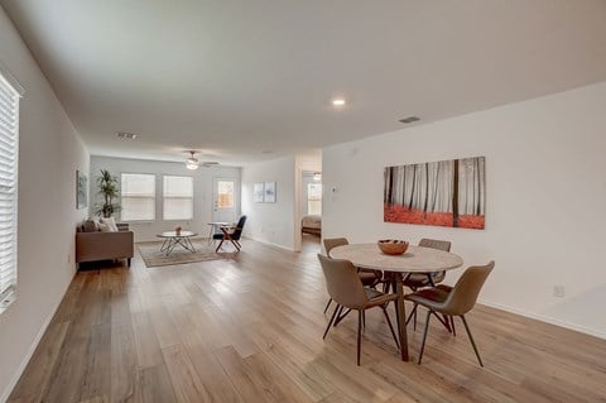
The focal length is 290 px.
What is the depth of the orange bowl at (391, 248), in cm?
269.3
